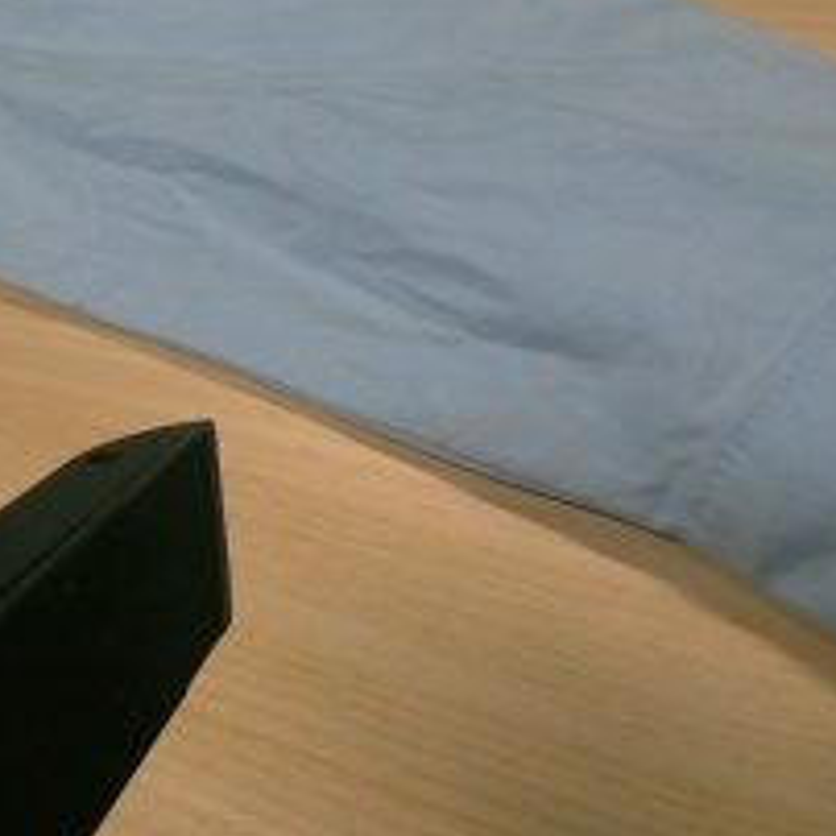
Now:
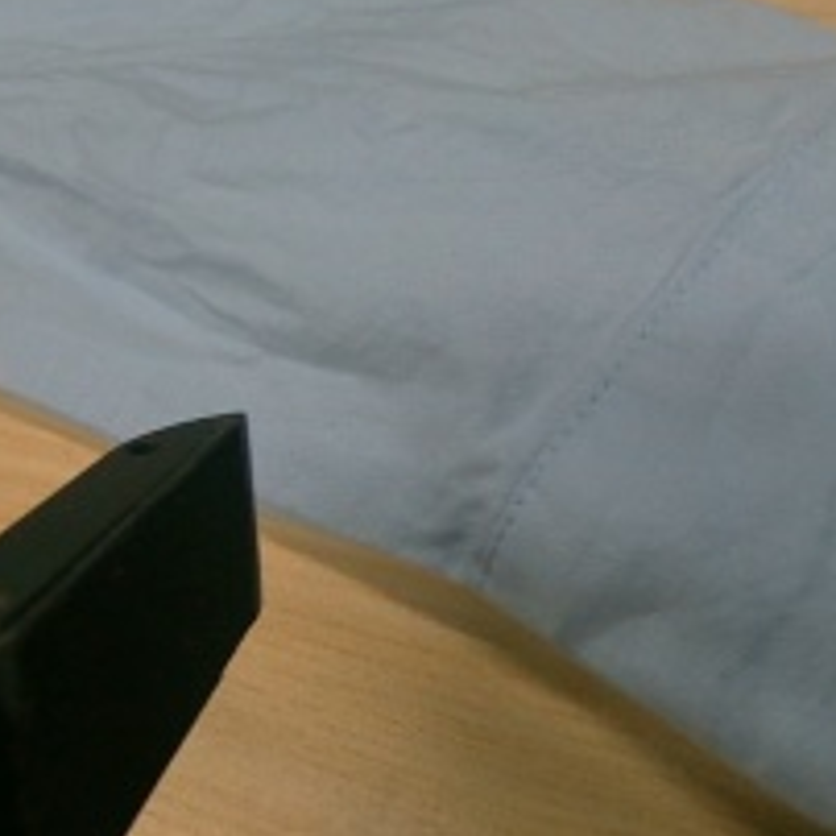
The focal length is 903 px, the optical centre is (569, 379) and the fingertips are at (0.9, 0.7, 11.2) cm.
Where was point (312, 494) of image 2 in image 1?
[523, 454]
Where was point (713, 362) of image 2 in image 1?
out of view
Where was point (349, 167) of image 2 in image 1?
[551, 185]
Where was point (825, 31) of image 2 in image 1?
out of view
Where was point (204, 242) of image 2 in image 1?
[421, 239]
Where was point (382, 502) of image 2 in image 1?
[593, 461]
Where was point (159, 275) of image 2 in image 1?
[365, 266]
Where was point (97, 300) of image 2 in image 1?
[302, 286]
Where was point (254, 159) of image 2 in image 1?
[460, 173]
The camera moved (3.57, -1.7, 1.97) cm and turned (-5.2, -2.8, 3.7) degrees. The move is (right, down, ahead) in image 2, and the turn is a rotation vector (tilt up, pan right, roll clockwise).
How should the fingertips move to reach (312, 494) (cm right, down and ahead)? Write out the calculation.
Same point in image 1: (523, 454)
Lens distortion: small
Without the rotation = (523, 454) rotated by (5.2, 2.8, -3.7) degrees = (570, 373)
Disparity in x = 570 − 312 = 258 px
Pixels from centre = 570 − 569 = 1 px
Depth = (focal length × move right − pixels from centre × move ahead) ÷ disparity = (903 × 3.57 − 1 × 1.97) ÷ 258 = (3223.71 − 1.97) ÷ 258 = 3221.74 ÷ 258 = 12.5 cm
Right of the camera = (x − centre x) × depth ÷ focal length = (312 − 569) × 12.5 ÷ 903 = -3.6 cm
Down from the camera = (y − centre y) × depth ÷ focal length = (494 − 379) × 12.5 ÷ 903 = 1.6 cm
From the fingertips = (right, down, depth) − fingertips = (-3.6, 1.6, 12.5) − (0.9, 0.7, 11.2) = (-4.5, 0.9, 1.3) cm
Between the fingers? maybe
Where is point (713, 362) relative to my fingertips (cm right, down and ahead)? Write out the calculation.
Same point in image 1: out of view, so can't triangulate
Depth by eye ≈ 11.3 cm
Right of the camera = (x − centre x) × depth ÷ focal length = (713 − 569) × 11.3 ÷ 903 = 1.8 cm
Down from the camera = (y − centre y) × depth ÷ focal length = (362 − 379) × 11.3 ÷ 903 = -0.2 cm
From the fingertips = (right, down, depth) − fingertips = (1.8, -0.2, 11.3) − (0.9, 0.7, 11.2) = (0.9, -0.9, 0.1) cm
Between the fingers? yes
